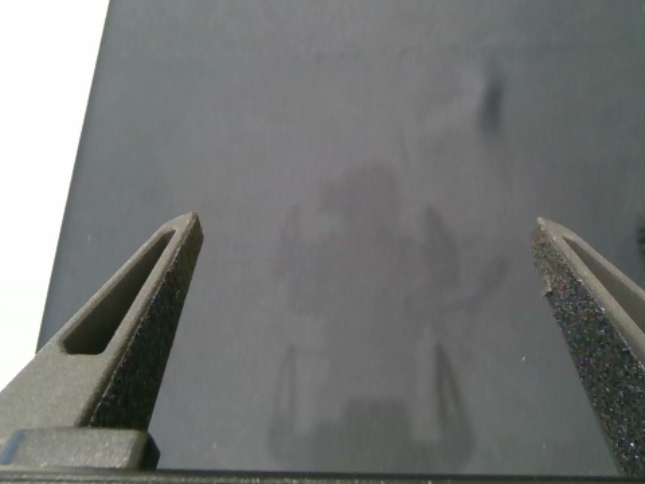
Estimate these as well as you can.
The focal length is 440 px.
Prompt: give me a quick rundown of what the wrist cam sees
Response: Two gripper fingers are open over a dark grey, slightly shiny flat surface, with a faint reflection between them. A bright white area shows along the left side, and a small dark object is partly cut off at the right edge.

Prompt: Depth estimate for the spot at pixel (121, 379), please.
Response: Somewhere near 7.6 cm.

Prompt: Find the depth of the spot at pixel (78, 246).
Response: 35.1 cm or so.

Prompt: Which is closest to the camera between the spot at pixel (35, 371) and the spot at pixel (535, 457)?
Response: The spot at pixel (35, 371) is the nearer one.

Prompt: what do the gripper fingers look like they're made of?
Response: Probably rigid grey plastic, with rough, grainy inner faces

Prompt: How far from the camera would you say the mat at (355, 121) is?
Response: Looks like 36.2 cm.

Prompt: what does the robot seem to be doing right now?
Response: It's hard to tell a specific task, but the open gripper is facing a flat surface with nothing between its fingers.

